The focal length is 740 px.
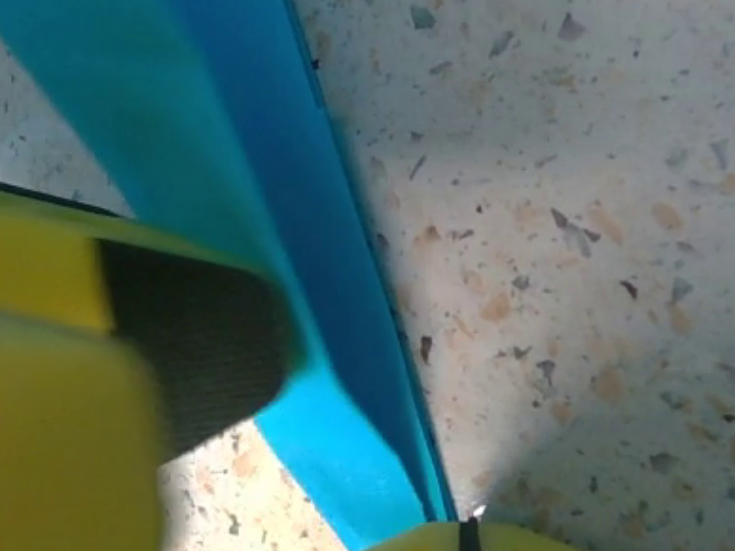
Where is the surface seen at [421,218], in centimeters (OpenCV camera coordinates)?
(0.7, -0.7, 9.7)

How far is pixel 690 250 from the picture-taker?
0.240ft

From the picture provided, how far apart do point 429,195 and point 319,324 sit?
2.5 cm

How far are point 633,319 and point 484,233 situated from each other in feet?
0.07

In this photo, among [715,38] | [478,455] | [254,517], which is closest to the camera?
[715,38]

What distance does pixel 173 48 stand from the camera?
0.12 m

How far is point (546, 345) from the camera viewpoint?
0.09m

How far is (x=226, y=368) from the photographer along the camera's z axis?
0.09m

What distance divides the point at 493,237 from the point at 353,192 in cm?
2.4

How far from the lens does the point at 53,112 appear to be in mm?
157

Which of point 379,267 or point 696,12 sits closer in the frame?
point 696,12

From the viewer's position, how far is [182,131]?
123mm

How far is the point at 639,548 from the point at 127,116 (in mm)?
103

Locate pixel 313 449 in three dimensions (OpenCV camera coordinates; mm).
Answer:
(-8, 26, 111)

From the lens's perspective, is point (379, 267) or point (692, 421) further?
point (379, 267)

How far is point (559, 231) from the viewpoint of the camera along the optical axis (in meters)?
0.08

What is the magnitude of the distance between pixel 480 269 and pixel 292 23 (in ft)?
0.15

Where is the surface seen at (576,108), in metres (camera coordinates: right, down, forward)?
(0.023, -0.019, 0.081)

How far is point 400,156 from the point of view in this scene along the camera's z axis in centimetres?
9.8

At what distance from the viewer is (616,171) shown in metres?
0.08

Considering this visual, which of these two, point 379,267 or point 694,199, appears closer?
point 694,199

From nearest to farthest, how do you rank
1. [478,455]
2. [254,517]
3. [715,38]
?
[715,38], [478,455], [254,517]
